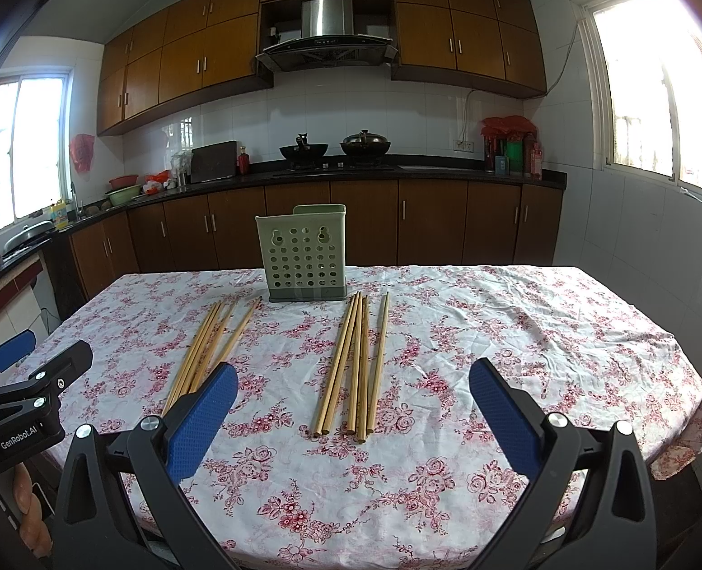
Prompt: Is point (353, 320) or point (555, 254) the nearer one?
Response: point (353, 320)

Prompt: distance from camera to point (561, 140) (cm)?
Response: 130 centimetres

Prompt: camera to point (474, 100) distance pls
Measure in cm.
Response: 167 centimetres

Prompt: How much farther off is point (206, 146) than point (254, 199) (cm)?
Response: 31 centimetres

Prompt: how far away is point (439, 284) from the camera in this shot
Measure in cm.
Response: 49 centimetres

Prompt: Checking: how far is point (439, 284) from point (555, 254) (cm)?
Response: 170 centimetres

